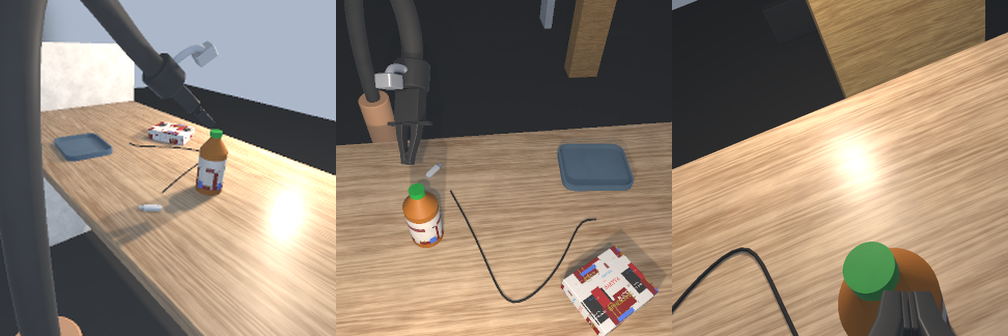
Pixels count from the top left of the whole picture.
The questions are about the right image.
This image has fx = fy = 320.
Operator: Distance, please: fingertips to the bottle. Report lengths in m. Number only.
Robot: 0.044
